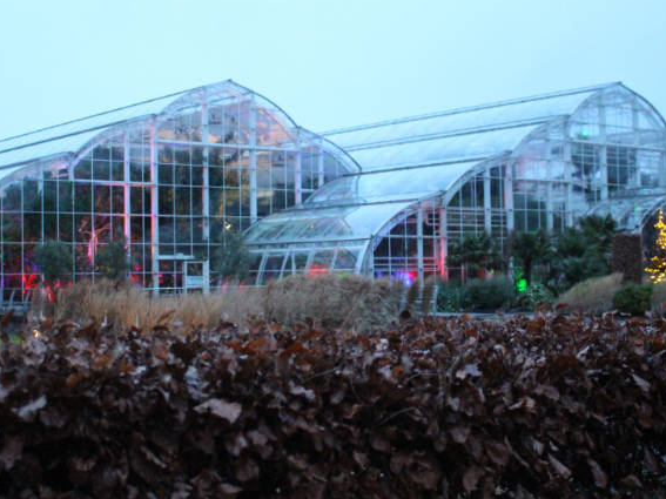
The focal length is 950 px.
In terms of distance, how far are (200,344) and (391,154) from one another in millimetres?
38438

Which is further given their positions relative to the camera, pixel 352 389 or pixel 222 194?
pixel 222 194

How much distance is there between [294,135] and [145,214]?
25.0ft

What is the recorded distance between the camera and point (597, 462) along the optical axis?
494 cm

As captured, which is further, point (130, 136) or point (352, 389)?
point (130, 136)

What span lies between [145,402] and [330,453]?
2.87 ft

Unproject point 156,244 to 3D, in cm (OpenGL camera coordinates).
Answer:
(-592, 16, -3185)

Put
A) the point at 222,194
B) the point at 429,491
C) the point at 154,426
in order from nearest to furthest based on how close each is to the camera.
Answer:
1. the point at 154,426
2. the point at 429,491
3. the point at 222,194

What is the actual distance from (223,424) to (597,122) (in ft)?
124

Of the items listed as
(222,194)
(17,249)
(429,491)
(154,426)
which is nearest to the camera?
(154,426)

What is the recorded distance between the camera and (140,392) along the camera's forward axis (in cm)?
359

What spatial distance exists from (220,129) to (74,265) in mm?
8513

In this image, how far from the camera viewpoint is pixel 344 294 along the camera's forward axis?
569 inches

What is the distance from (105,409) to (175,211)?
97.0 ft

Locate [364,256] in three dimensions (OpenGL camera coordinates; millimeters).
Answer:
(970, -214, -29206)

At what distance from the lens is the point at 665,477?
17.5 ft

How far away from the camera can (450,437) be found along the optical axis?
13.9ft

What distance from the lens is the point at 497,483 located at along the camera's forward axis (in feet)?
15.2

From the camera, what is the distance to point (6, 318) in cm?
404

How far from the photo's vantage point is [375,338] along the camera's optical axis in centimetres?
524

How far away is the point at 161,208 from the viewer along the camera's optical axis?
106ft

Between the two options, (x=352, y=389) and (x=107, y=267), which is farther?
(x=107, y=267)

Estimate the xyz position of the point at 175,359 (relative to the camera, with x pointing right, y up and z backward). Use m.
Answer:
(-0.64, -0.45, -3.87)
